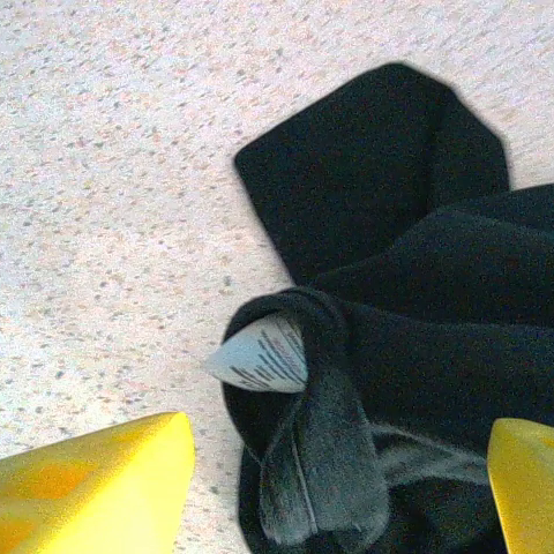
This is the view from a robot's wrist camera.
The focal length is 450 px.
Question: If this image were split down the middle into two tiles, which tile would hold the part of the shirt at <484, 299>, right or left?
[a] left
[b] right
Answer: [b] right

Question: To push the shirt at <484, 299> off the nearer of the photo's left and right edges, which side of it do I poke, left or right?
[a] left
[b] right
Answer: [a] left

